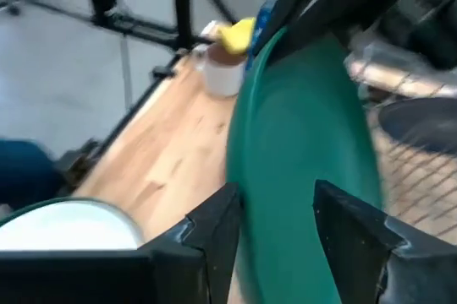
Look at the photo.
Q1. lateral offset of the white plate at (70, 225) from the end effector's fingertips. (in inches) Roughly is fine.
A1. Just about 11 inches left.

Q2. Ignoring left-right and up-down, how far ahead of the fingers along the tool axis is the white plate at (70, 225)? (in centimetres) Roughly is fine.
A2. About 25 centimetres, forward only.

